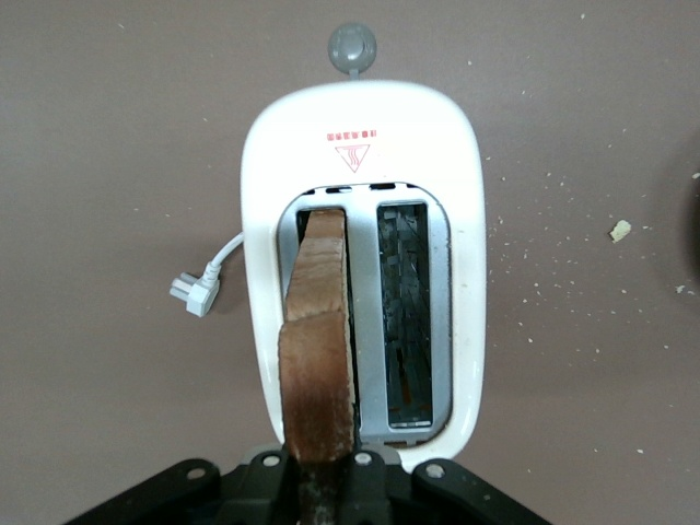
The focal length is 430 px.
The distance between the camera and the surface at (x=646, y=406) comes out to 0.41 meters.
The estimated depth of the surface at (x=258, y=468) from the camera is 0.11 meters.
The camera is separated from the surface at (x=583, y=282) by 0.38 meters.
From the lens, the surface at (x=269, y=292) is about 0.23 meters away.
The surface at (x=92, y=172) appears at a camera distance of 0.37 meters.
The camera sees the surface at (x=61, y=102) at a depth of 0.36 meters.
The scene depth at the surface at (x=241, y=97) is 0.36 meters.
